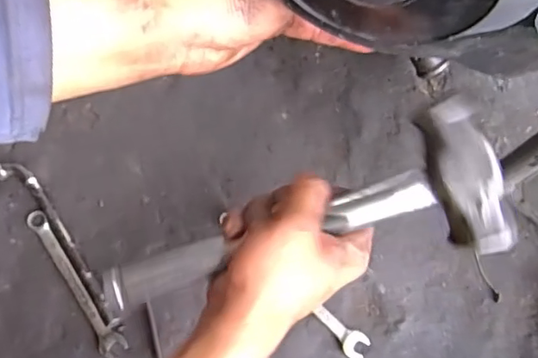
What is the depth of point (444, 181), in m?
0.319
